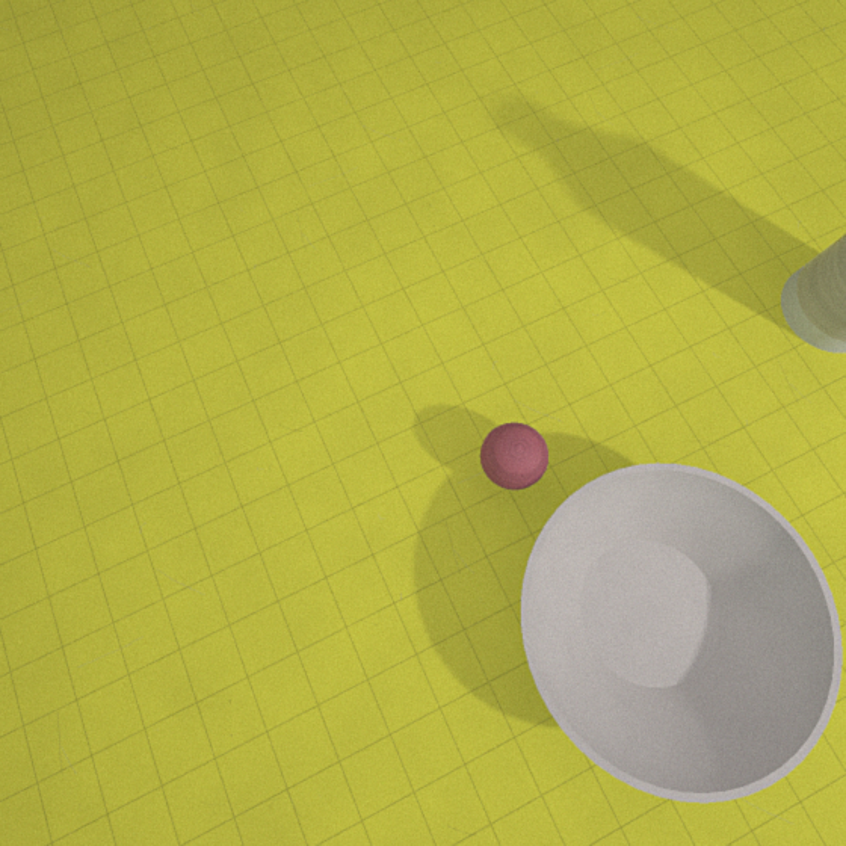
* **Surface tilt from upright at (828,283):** 0 degrees
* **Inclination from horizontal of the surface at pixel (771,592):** 43 degrees
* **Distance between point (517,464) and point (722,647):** 0.153 metres
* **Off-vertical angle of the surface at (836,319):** 0 degrees
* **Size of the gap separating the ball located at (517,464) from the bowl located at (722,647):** 0.022 metres
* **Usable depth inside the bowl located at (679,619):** 0.035 metres
